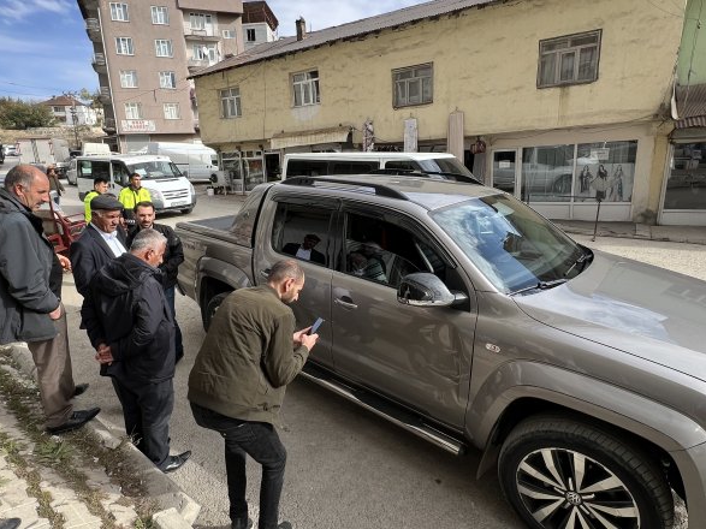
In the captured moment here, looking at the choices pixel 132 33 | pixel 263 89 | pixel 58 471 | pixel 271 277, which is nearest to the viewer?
pixel 271 277

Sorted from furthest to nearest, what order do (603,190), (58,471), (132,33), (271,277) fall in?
(132,33) → (603,190) → (58,471) → (271,277)

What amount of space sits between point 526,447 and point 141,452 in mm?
2311

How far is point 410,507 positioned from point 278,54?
700 inches

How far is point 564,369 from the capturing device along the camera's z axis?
224cm

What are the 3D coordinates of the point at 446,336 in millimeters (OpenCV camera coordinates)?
(536, 413, 2656)

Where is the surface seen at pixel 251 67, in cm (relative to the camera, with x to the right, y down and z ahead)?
(-423, -817, 1880)

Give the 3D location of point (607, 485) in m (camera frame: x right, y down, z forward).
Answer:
(1.20, 1.05, 2.22)

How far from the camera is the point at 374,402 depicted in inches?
122

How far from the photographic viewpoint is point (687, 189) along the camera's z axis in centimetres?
1205

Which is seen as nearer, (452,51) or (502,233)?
(502,233)

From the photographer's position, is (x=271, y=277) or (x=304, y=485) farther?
(x=304, y=485)

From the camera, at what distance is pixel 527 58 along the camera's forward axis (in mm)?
12602

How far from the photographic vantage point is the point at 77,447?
295 cm

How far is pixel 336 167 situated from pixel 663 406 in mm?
8823

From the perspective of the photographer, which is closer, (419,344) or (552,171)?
(419,344)

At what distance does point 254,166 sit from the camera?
2069cm

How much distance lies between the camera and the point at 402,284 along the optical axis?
2.63m

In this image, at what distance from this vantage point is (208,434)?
3.39 m

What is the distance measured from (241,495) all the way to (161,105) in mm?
42680

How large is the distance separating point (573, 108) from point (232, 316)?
12800 millimetres

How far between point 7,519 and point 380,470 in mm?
2081

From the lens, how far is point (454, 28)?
532 inches
